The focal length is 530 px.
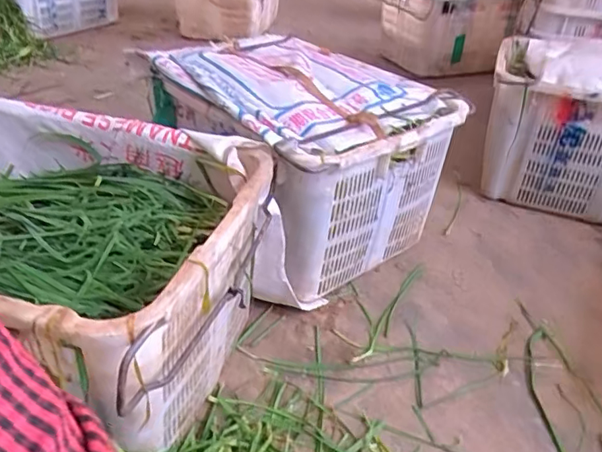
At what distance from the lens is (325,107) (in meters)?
1.039

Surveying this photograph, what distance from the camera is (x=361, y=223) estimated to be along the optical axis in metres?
1.055

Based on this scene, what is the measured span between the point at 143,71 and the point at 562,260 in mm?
1114

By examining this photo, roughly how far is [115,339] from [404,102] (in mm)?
800

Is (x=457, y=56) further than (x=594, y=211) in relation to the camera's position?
Yes

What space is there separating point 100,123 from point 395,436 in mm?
729

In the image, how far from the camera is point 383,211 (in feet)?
3.539

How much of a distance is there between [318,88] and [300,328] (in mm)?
480

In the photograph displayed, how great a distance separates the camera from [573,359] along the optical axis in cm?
104.4

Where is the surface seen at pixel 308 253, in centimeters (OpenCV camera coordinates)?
(1.4, 5.1, 98.2)

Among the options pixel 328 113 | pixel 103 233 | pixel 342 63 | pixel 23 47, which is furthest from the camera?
pixel 23 47

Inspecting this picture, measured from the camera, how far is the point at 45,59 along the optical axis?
211.7 cm

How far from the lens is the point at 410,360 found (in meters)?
0.988

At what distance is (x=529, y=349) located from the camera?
104.7cm

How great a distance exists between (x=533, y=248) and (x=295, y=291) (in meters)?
0.692

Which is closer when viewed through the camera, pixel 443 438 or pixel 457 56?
pixel 443 438

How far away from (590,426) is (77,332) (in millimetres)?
856

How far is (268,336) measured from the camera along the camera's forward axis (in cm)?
102.1

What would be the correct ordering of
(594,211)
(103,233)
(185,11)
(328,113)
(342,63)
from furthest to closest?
(185,11), (594,211), (342,63), (328,113), (103,233)

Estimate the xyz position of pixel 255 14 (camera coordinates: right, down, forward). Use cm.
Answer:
(-19.4, -89.3, 224.3)

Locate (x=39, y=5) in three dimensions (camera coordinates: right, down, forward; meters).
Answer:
(-1.074, -0.905, 2.180)

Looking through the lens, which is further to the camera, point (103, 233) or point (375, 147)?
point (375, 147)

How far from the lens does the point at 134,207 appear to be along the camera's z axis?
2.827 feet
